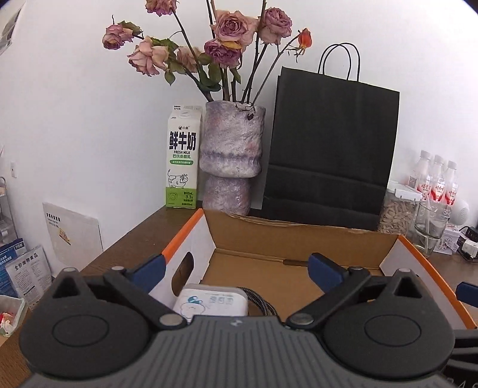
<question>Would a person carrying the open cardboard box at 298,238 over to the milk carton at 182,158 have to move it toward the right or the left side of the photo?</question>
<answer>left</answer>
<question>If the robot picked up the milk carton at 182,158, which horizontal direction would it need to carry it to reach the black paper bag at 332,149?</question>
<answer>right</answer>
<question>Please say whether the milk carton at 182,158 is narrow enough for gripper fingers that open to 0.1 m.</question>
<answer>yes</answer>
<question>camera frame: the location of the white packet at 214,302 relative to the open cardboard box at 298,238, as left/right, up/down, forward/back distances? Measure in m. Use signs: + is right and down and forward.</question>
<answer>[-0.110, 0.028, -0.146]</answer>
<question>On screen, must the open cardboard box at 298,238 move down or up to reach the milk carton at 182,158?</question>
<answer>up</answer>
<question>Camera-relative depth: does the milk carton at 182,158 move closer or farther to get to the open cardboard box at 298,238?</question>
<answer>closer</answer>
